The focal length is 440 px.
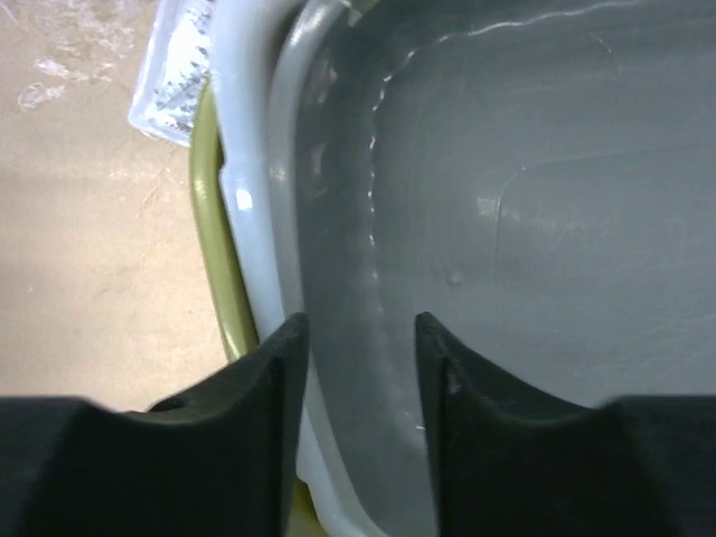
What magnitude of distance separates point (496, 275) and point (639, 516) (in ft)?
0.630

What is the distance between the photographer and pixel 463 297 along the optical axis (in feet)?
0.728

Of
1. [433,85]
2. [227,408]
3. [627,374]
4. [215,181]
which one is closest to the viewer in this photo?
[227,408]

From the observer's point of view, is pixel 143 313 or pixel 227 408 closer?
pixel 227 408

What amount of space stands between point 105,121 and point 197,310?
143mm

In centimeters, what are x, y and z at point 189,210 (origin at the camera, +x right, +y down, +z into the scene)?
(-12.4, -4.5, 30.8)

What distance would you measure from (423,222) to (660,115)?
0.378ft

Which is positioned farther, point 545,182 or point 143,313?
point 143,313

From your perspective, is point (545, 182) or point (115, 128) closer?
point (545, 182)

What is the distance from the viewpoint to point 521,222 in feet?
0.693

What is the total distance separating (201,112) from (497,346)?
6.67 inches

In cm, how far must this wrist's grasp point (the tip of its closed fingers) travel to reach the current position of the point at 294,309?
2.4

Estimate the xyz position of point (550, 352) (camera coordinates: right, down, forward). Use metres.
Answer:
(0.094, 0.040, 0.222)

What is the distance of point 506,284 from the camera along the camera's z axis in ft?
0.715

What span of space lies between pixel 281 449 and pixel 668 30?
8.45 inches

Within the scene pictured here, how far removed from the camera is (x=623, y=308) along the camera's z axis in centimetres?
21.6

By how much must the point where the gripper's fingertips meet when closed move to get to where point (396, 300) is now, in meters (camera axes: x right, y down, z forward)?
(0.017, -0.003, 0.073)

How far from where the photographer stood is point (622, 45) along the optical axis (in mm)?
182

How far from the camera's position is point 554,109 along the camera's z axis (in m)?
0.196

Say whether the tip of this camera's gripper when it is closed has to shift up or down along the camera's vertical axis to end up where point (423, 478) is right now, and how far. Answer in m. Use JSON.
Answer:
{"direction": "down", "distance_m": 0.087}

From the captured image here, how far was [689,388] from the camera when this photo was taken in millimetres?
220

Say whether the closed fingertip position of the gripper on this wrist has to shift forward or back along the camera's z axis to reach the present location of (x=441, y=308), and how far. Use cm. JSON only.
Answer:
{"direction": "forward", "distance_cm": 7.4}

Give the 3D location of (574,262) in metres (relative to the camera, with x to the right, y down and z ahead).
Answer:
(0.102, -0.006, 0.214)

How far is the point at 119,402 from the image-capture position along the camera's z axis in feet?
1.116

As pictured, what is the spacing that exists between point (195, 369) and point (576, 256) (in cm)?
27.7

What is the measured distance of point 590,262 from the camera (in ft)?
0.700

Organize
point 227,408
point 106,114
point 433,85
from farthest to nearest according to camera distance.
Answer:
point 106,114 > point 433,85 > point 227,408
